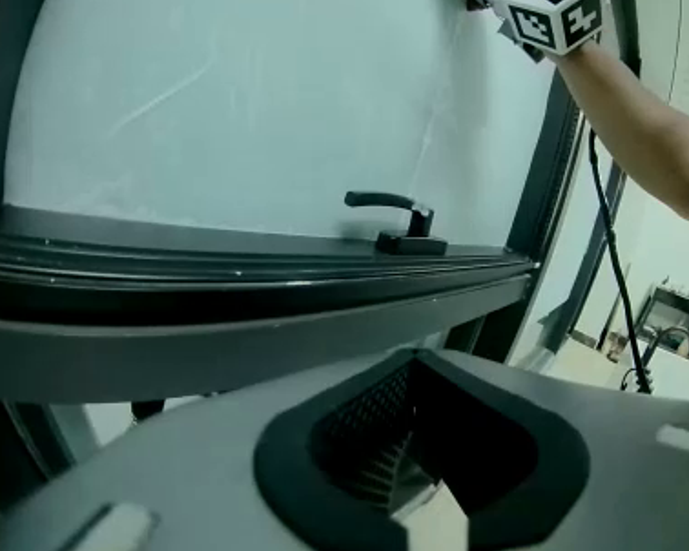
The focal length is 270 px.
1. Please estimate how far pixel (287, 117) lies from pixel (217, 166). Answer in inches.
~3.0 in
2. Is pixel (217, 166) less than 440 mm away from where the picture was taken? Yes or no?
yes
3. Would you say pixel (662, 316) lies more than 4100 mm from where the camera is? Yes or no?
no
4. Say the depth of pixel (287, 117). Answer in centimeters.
~23.1 cm
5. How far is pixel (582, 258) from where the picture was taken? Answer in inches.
~60.1 in
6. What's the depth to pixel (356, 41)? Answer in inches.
~8.6 in
